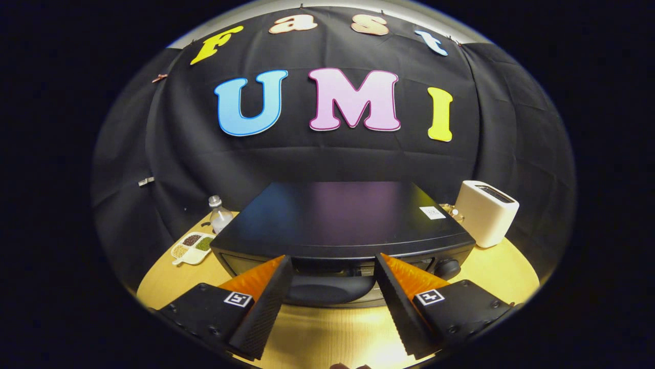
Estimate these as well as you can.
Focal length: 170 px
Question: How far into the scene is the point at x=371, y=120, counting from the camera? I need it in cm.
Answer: 59.2cm.

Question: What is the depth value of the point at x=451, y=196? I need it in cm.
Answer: 73.9cm.

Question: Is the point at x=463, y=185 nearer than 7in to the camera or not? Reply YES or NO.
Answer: NO.

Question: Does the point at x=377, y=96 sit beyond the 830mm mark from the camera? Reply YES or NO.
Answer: NO.

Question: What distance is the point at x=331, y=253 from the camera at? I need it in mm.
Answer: 153mm.

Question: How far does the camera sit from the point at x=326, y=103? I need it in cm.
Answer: 56.5cm.

